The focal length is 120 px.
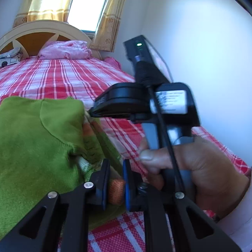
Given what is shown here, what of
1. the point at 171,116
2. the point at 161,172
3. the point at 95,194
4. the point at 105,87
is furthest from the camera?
the point at 105,87

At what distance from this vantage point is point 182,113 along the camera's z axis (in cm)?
8.5

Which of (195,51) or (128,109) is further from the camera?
(195,51)

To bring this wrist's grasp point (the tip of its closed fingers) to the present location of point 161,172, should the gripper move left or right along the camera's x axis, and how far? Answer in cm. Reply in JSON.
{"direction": "right", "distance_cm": 5.0}

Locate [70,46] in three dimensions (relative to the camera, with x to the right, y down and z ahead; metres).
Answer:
(-0.542, -0.827, 0.918)

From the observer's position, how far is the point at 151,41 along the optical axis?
4.705 feet

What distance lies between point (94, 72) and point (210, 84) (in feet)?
3.742

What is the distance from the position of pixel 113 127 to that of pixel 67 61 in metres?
0.911

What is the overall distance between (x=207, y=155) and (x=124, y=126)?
209 mm

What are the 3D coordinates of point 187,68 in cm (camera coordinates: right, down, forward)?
(72.7, -68.6, 115.3)

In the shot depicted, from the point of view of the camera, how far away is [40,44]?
0.898 metres

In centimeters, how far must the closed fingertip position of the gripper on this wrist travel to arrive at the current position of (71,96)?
27.8

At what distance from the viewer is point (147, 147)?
0.125 meters

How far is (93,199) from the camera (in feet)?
0.210

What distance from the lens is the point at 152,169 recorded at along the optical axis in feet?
0.380

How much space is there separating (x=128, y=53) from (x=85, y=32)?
5.401 feet

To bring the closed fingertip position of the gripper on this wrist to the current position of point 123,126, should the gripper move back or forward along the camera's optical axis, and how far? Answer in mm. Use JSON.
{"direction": "forward", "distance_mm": 147}

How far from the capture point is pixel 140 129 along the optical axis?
0.284 m

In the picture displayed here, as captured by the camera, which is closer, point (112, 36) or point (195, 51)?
point (195, 51)

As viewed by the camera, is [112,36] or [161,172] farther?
[112,36]

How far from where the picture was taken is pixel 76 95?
339 millimetres

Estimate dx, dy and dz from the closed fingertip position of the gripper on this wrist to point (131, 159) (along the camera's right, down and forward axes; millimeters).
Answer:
(20, 15, 72)

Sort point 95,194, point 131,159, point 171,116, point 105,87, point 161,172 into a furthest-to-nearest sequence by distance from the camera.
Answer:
point 105,87
point 131,159
point 161,172
point 171,116
point 95,194

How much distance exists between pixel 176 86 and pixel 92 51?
1641 mm

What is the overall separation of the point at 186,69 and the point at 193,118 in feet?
4.703

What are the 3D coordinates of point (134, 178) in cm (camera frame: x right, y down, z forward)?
(0.7, 4.2, 8.8)

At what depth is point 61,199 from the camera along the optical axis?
0.195 feet
